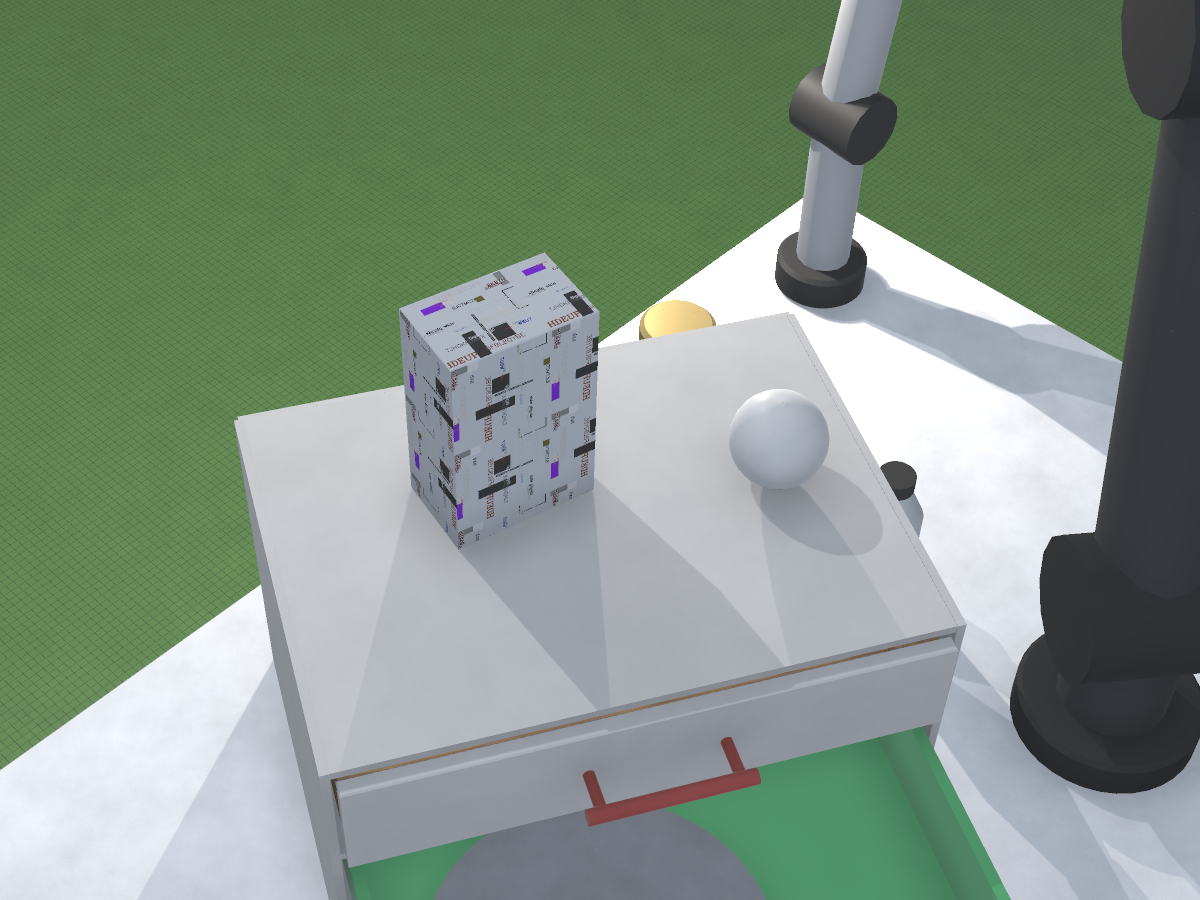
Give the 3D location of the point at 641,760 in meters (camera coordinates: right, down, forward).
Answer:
(0.026, 0.192, 1.162)

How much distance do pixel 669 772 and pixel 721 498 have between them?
0.189 meters

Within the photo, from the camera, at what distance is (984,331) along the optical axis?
5.821 ft

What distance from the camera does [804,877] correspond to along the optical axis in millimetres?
1251

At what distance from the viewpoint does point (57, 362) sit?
2730 millimetres

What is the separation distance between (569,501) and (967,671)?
424 millimetres

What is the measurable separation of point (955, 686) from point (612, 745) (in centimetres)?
44.0

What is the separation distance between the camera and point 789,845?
49.93 inches

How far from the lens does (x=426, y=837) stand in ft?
3.776

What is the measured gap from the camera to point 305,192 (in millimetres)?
3016

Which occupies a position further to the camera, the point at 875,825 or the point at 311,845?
the point at 311,845

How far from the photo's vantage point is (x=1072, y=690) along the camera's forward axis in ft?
4.630

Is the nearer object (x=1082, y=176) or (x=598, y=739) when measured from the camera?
(x=598, y=739)

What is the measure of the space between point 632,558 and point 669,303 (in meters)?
0.440

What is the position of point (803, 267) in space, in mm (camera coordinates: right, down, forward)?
(193, -173, 1778)

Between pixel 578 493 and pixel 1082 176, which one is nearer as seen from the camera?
pixel 578 493

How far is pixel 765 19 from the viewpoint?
3.392 meters

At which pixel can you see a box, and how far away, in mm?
[500,397], 1140 mm
